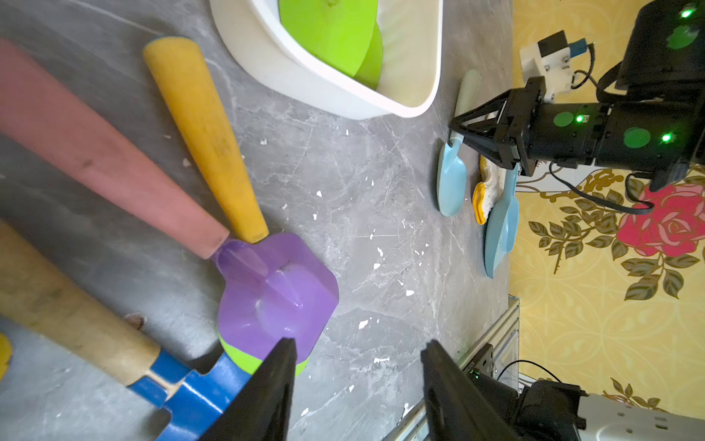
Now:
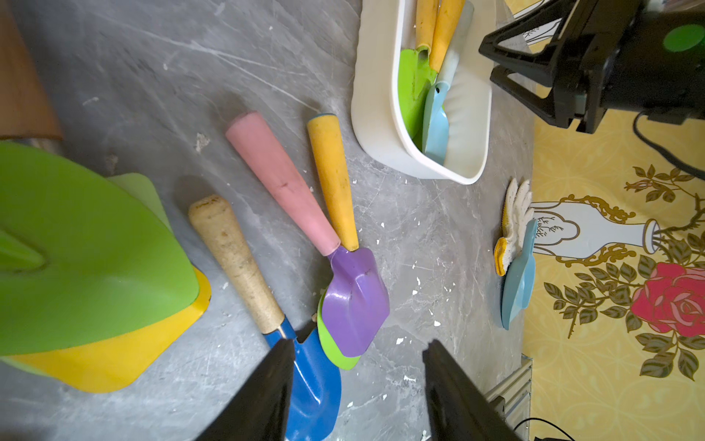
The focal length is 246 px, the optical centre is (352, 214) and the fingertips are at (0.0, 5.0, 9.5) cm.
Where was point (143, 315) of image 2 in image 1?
out of view
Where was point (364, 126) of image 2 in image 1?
[251, 57]
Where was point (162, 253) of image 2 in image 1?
out of view
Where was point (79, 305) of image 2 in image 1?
out of view
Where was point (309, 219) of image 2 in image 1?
[157, 211]
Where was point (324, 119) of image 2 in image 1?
[163, 45]
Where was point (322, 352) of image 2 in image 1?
[245, 373]
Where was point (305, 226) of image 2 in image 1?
[157, 223]
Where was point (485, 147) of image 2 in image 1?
[437, 57]
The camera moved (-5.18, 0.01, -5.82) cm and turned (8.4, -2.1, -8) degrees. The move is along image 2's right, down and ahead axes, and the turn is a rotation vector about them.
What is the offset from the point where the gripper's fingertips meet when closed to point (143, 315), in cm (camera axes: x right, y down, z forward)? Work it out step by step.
Same point in image 1: out of view, so can't triangulate
Estimated depth ≈ 12.1 cm
Right of the camera ≈ -10.3 cm
Down from the camera ≈ 4.7 cm
From the fingertips = (right, down, depth) − fingertips = (-10.3, 4.7, 12.1) − (0.0, 5.0, 9.5) = (-10.3, -0.3, 2.6) cm
If I closed now, would that point be between the fingertips? no
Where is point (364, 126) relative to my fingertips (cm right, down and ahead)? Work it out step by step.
Same point in image 1: (251, 57)
Lens distortion: small
Corrected for the turn = (251, 57) rotated by (-8.4, 2.1, 8) degrees = (287, 95)
Disparity in x = 287 − 364 = -77 px
Pixels from centre = 287 − 352 = -65 px
Depth = (focal length × move right − pixels from centre × move ahead) / disparity = (246 × (-5.18) − (-65) × (-5.82)) / (-77) = (-1274.28 − 378.3) / (-77) = -1652.58 / (-77) = 21.5 cm
Right of the camera ≈ 1.0 cm
Down from the camera ≈ -7.1 cm
From the fingertips = (right, down, depth) − fingertips = (1.0, -7.1, 21.5) − (0.0, 5.0, 9.5) = (1.0, -12.1, 12.0) cm
If I closed now, would that point be between the fingertips? no
